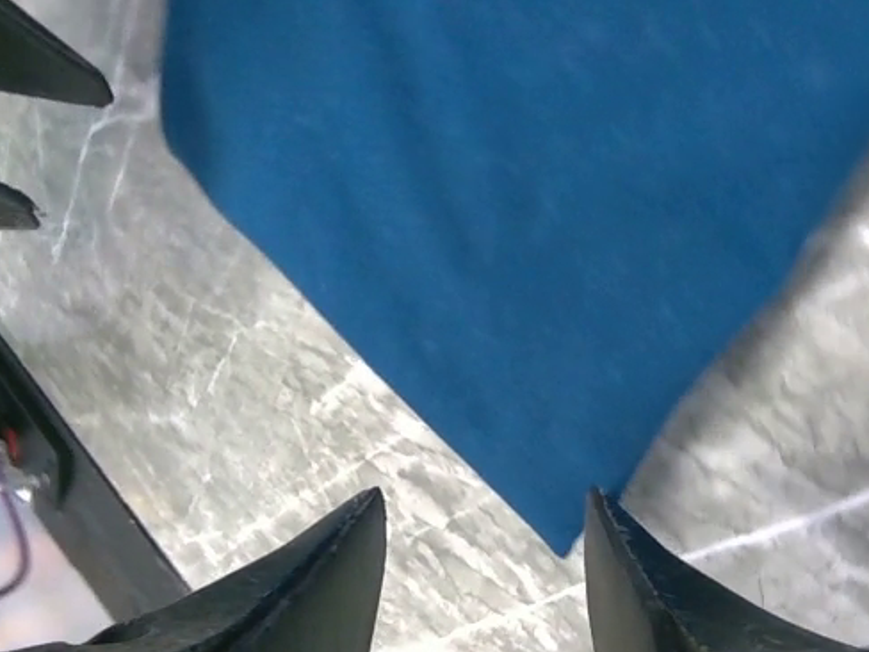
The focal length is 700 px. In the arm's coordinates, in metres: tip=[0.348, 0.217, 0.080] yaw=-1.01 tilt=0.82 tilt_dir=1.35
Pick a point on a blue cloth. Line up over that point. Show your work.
Blue cloth: at (538, 200)
Where the gripper would land: (604, 439)
Gap right in the picture ≈ -0.023 m
Gap up in the picture ≈ 0.061 m
Picture right, in the arm's axes = (cos(yaw), sin(yaw)) = (cos(-1.01), sin(-1.01)) = (0.532, -0.847)
Picture up, in the arm's axes = (-sin(yaw), cos(yaw)) = (0.847, 0.532)
Move = gap right × picture right + gap up × picture up = -0.023 × (0.532, -0.847) + 0.061 × (0.847, 0.532) = (0.039, 0.052) m
New position = tip + move = (0.348, 0.217) + (0.039, 0.052) = (0.387, 0.269) m
Distance to move = √(0.039² + 0.052²) = 0.065 m
Lined up already (within 0.02 m)? 0.065 ≥ 0.02, so no
